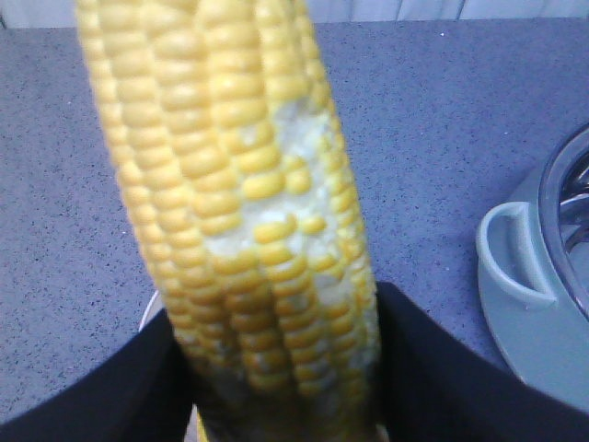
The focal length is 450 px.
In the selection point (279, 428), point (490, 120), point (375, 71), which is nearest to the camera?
point (279, 428)

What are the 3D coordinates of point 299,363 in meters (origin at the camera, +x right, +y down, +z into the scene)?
(0.003, 0.030, 0.086)

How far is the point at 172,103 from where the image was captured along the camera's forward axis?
7.3 cm

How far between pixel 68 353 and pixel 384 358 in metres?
0.381

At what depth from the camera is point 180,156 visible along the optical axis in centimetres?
7.5

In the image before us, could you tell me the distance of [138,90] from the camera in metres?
0.073

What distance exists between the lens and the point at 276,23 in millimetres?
74

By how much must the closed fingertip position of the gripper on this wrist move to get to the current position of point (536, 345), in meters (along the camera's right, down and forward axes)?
(0.179, 0.069, 0.200)

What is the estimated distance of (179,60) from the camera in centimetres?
7.1

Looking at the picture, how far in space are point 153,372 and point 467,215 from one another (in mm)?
425

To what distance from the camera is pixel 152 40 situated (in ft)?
0.231

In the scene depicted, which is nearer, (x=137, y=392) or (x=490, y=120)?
(x=137, y=392)

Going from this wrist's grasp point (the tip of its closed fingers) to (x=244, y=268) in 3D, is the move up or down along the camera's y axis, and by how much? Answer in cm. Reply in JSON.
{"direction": "up", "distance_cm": 1.9}

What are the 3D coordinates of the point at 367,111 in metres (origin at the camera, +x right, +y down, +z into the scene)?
(0.099, -0.105, 0.518)

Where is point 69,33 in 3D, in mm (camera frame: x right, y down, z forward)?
(-276, -223, 599)

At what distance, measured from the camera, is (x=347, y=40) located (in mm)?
580

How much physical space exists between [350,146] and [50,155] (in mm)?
326

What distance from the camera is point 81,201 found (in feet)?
1.534

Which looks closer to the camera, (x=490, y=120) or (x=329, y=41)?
(x=490, y=120)

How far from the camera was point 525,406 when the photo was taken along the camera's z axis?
6.3cm

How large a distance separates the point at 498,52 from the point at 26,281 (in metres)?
0.576

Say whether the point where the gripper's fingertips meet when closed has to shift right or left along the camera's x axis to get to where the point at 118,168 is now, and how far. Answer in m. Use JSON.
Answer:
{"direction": "left", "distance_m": 0.029}

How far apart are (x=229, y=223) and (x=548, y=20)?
0.669 metres

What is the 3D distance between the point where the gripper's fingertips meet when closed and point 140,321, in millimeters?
317

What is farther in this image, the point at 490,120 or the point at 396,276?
the point at 490,120

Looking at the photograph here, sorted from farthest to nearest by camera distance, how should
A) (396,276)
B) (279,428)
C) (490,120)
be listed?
(490,120) → (396,276) → (279,428)
